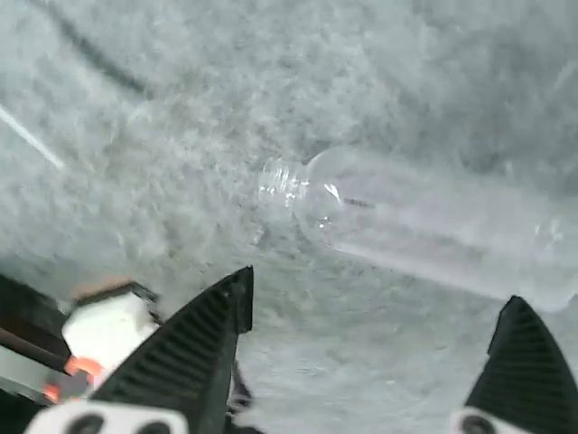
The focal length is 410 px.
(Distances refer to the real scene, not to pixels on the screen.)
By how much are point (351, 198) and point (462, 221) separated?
0.163ft

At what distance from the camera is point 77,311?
9.71 inches

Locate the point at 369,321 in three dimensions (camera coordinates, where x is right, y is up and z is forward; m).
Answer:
(0.040, -0.057, 0.224)

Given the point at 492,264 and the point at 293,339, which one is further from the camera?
the point at 293,339

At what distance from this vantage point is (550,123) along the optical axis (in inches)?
5.94

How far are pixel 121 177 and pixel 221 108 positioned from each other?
6.5 centimetres

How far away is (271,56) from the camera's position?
0.502ft

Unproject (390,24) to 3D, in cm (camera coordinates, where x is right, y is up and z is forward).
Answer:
(3.2, 6.6, 14.1)

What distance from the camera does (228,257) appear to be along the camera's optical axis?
21.4cm

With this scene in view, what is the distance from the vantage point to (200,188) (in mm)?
191

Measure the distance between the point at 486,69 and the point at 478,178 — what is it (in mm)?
44

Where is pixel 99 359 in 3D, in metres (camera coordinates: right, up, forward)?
(-0.118, -0.085, 0.245)

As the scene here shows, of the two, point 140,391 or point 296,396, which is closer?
point 140,391

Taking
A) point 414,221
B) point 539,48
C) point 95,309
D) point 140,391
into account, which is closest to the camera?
point 140,391

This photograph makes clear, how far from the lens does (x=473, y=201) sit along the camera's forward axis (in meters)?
0.174

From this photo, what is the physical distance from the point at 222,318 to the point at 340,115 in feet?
0.308

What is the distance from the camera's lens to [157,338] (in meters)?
0.097

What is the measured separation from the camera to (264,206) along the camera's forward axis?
0.630 ft

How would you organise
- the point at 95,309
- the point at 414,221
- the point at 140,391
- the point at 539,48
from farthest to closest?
the point at 95,309
the point at 414,221
the point at 539,48
the point at 140,391

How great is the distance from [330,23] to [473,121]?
6.5cm

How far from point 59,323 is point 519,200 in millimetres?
279

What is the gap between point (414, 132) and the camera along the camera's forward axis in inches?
6.34

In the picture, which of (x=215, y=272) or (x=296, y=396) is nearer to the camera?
(x=215, y=272)
